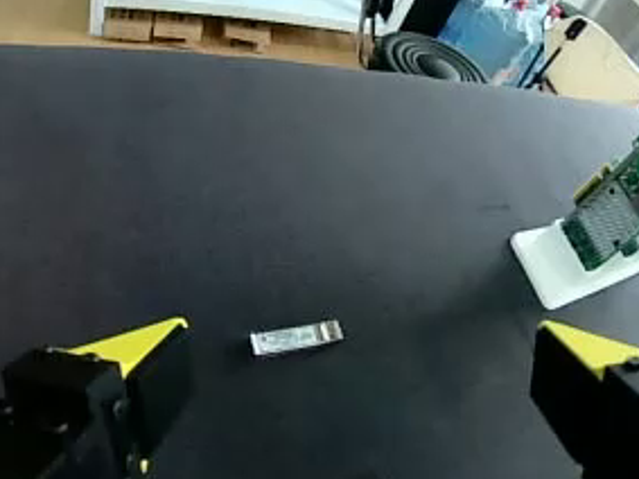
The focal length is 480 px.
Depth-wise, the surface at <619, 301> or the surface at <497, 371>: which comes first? the surface at <497, 371>
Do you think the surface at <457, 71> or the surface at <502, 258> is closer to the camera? the surface at <502, 258>
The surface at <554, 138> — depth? 54.9 centimetres
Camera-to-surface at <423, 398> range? 29.8 centimetres
